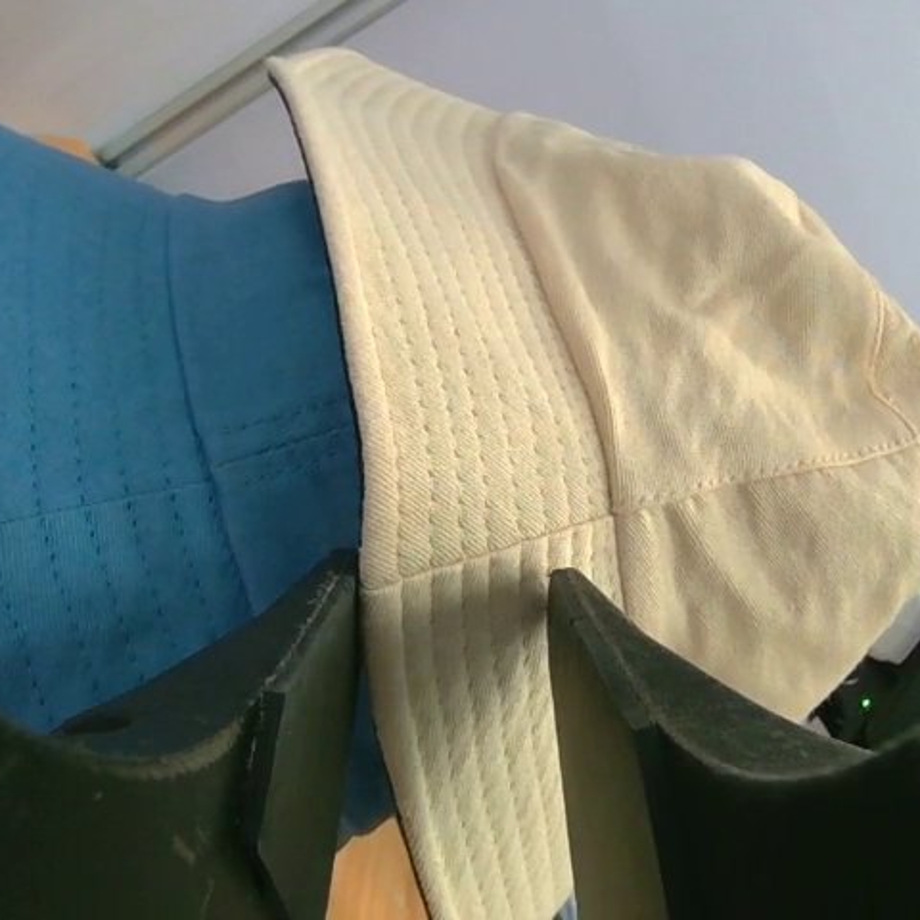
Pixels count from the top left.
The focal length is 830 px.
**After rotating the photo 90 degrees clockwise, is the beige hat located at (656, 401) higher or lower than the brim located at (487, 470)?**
lower

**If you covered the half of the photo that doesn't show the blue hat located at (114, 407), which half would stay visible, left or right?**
left

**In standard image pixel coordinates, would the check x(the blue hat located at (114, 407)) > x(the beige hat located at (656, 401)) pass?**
no

